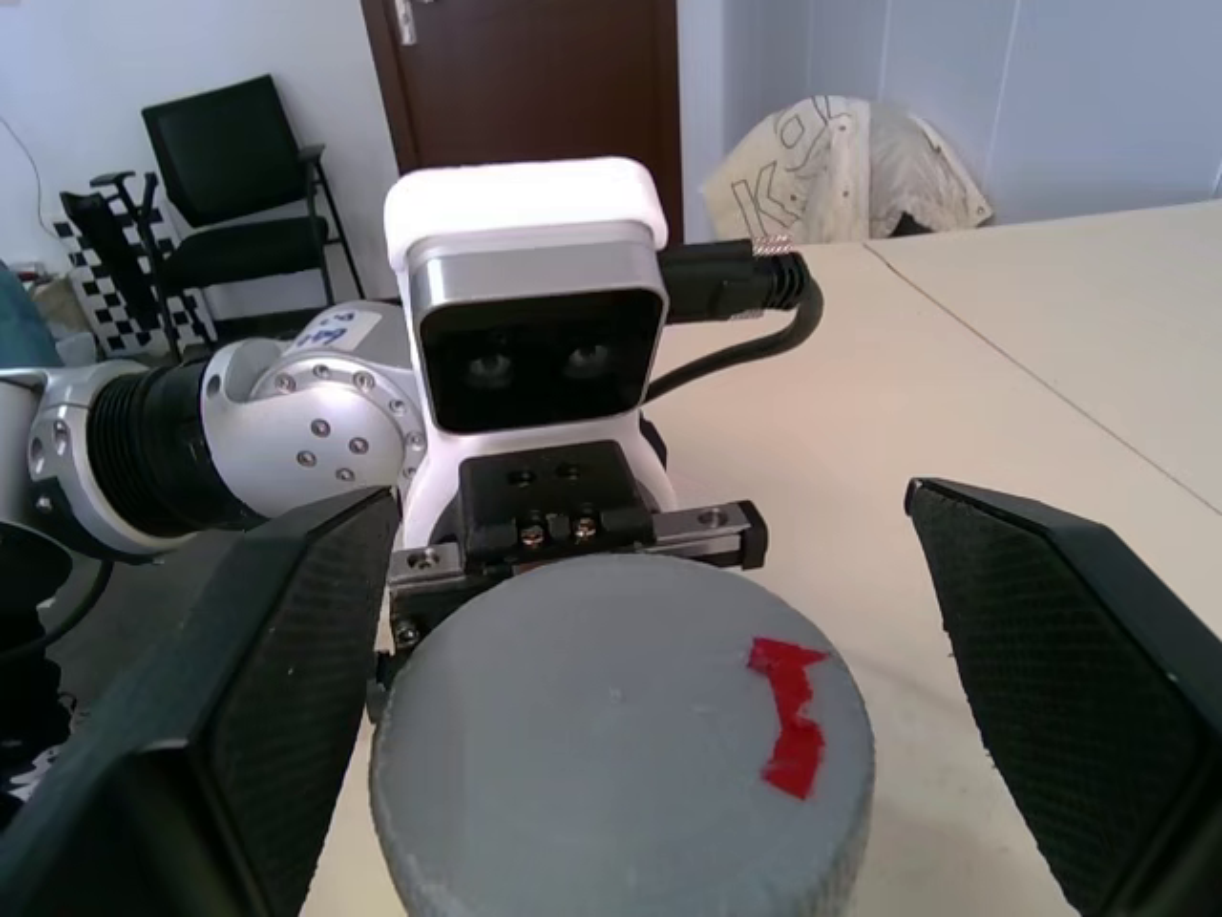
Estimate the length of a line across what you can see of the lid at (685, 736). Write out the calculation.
Actual size ≈ 4.9 cm
Opposite edges: (375, 736), (873, 736)
Size in the image = 873 - 375 = 498 px
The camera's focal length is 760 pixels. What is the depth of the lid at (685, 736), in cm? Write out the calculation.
Depth = focal length · actual size / size in the image = 760 · 4.9 / 498 = 7.5 cm
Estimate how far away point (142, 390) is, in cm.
23.7
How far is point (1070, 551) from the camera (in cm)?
7.1
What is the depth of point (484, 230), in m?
0.122
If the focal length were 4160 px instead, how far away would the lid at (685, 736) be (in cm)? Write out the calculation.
Depth = focal length · actual size / size in the image = 4160 · 4.9 / 498 = 40.9 cm
